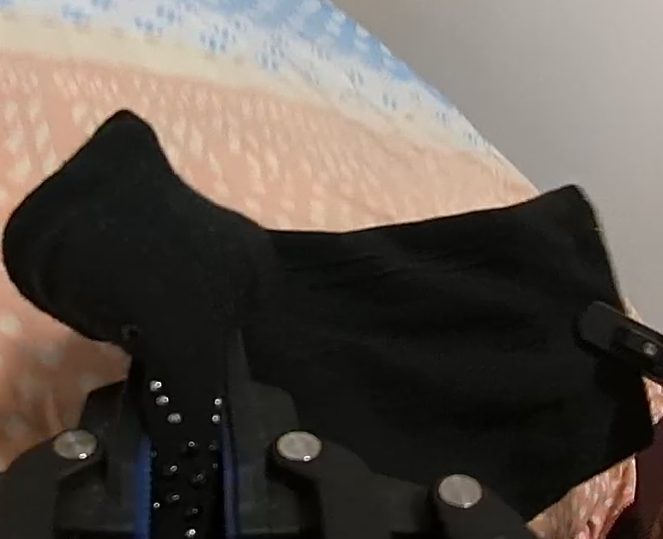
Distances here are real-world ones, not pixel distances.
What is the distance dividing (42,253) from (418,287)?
5.79 inches

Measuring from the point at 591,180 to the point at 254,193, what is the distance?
1372mm

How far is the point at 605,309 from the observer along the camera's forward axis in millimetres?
234

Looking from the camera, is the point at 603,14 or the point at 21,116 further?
the point at 603,14

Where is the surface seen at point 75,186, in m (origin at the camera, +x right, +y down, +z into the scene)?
(-0.061, -0.020, 0.115)

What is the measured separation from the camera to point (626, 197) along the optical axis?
133.8 cm

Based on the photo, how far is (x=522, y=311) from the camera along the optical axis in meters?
0.230

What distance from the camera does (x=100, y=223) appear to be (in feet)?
0.369

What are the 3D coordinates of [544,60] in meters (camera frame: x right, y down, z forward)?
(0.698, -0.605, 1.452)

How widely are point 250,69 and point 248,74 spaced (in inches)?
0.65

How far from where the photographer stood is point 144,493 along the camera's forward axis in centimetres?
7.8

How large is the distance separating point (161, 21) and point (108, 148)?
449mm

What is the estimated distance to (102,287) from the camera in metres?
0.105

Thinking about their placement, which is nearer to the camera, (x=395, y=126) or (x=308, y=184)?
(x=308, y=184)

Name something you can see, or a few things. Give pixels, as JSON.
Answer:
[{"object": "pants", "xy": [376, 312]}]

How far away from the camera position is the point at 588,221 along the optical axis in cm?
26.6

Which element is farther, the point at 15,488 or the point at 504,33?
the point at 504,33

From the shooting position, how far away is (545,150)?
1492 millimetres
